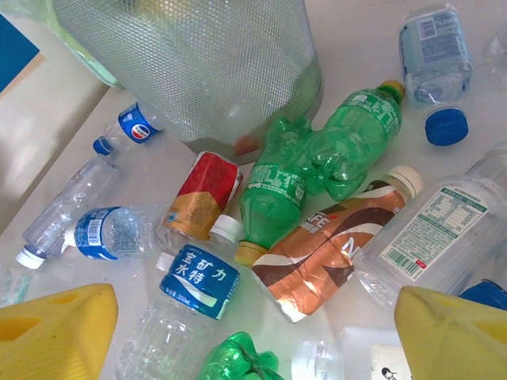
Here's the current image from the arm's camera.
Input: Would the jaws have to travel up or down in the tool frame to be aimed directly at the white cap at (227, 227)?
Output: Down.
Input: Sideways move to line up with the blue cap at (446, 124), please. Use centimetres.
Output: 16.6 centimetres to the right.
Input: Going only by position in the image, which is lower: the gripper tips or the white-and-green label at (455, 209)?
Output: The gripper tips.
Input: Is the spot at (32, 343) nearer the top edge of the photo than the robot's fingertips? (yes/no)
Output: No.
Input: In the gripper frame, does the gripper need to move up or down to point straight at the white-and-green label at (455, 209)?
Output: Down.
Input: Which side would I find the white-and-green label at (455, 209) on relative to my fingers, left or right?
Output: Right.
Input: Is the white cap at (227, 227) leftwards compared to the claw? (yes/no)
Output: Yes.
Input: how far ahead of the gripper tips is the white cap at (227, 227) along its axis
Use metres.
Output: 0.181 metres.
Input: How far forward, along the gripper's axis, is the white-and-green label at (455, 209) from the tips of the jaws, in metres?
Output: 0.108 metres.
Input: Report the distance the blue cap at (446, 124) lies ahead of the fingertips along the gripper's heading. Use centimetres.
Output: 19.8 centimetres.
